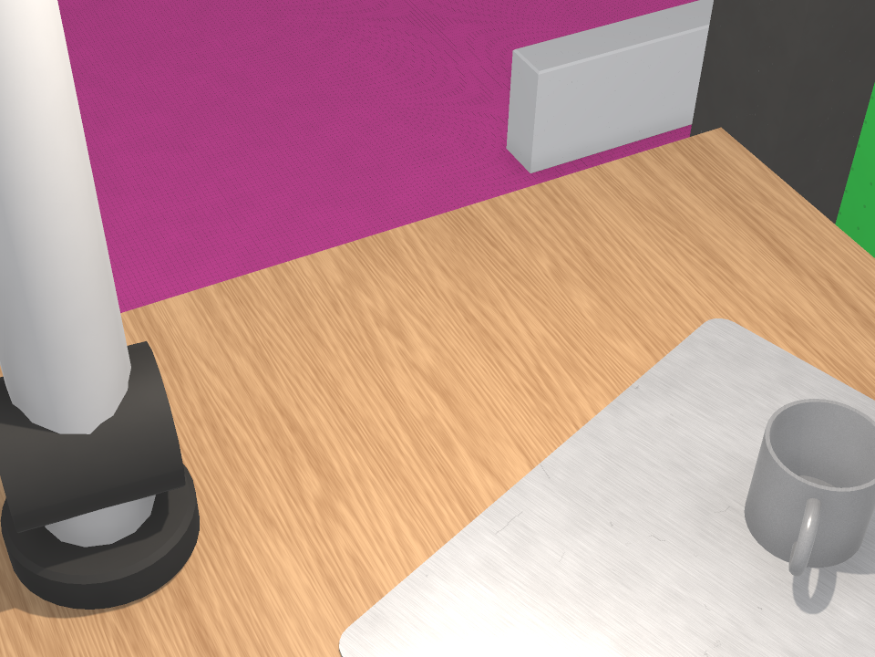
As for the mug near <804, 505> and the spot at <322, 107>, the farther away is the spot at <322, 107>.
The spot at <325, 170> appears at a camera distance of 2518 millimetres.
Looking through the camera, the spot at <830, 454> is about 953 millimetres away.
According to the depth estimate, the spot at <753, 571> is 916 millimetres from the camera.
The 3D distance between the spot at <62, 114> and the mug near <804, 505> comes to 520 millimetres.
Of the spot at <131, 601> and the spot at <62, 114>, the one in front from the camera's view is the spot at <62, 114>.
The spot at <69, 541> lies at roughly 879 millimetres from the camera.
